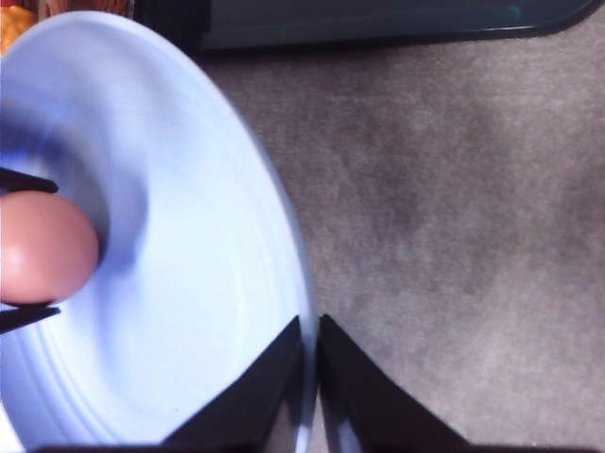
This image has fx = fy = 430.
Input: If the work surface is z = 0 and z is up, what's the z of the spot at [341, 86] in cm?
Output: Roughly 0.0 centimeters.
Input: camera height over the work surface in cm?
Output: Roughly 17.8 centimeters.
